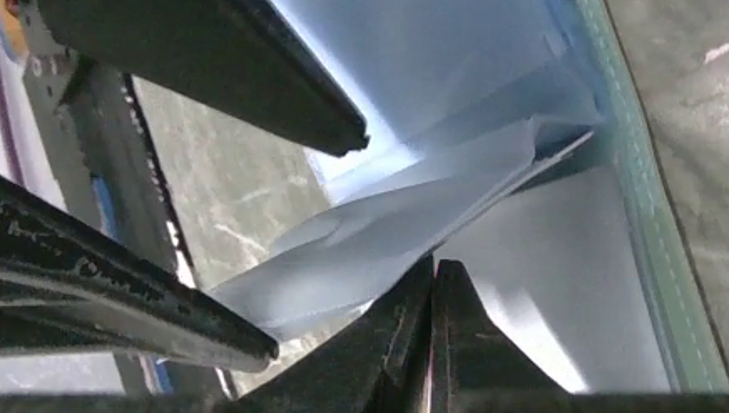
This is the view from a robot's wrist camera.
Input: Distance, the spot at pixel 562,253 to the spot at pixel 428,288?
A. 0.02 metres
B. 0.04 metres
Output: B. 0.04 metres
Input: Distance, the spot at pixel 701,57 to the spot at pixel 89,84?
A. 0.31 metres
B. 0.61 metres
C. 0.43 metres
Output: A. 0.31 metres
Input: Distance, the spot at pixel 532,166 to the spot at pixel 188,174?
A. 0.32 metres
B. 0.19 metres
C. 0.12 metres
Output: B. 0.19 metres
